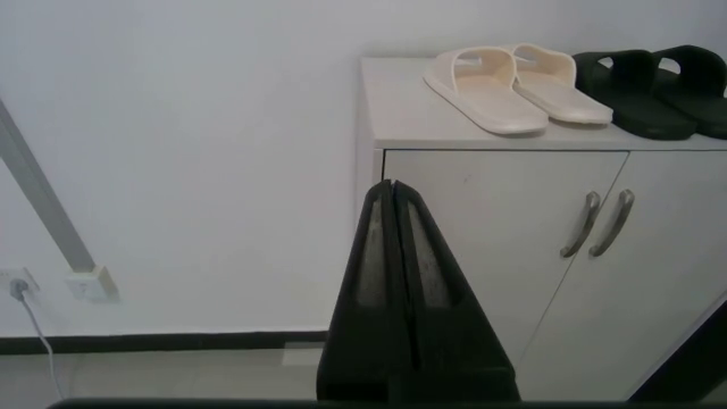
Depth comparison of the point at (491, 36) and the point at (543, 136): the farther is the point at (491, 36).
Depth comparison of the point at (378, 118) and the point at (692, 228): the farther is the point at (692, 228).
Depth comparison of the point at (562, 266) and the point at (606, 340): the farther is the point at (606, 340).
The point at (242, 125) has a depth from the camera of 560 mm.
